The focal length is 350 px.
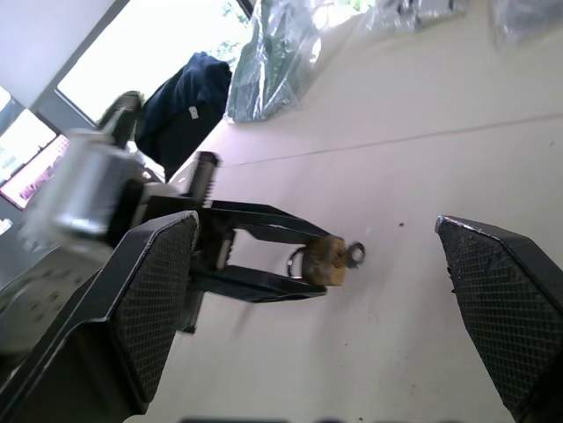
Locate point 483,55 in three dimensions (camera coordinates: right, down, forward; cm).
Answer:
(17.2, -13.0, 28.7)

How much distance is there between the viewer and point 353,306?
0.684 ft

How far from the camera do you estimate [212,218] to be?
174mm

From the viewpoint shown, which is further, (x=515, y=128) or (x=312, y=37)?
(x=312, y=37)

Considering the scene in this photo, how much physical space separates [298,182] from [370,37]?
24.6cm

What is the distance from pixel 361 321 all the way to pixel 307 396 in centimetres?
5.1

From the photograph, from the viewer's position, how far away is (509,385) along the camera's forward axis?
6.9 cm

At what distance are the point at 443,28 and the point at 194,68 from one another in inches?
27.73

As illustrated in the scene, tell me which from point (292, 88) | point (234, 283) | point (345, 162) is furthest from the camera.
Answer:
point (292, 88)

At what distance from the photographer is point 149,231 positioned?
7.8 cm

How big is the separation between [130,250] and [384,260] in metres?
0.175

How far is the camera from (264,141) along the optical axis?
48.4 cm

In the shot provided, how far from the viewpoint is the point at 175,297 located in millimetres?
82

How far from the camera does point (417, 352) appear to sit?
0.170 m

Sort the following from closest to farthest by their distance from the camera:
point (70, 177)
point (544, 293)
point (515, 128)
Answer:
point (544, 293)
point (70, 177)
point (515, 128)

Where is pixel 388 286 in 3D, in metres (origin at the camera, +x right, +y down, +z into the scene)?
(0.065, 0.044, 0.202)

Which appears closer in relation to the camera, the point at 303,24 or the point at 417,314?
the point at 417,314

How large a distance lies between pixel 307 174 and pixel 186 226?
26.9cm

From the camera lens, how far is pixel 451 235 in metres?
0.094

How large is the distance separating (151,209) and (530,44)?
29.3cm

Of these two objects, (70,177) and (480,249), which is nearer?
(480,249)

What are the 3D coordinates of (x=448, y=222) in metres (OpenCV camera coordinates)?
(0.048, 0.003, 0.096)

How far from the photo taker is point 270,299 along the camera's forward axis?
7.01 inches
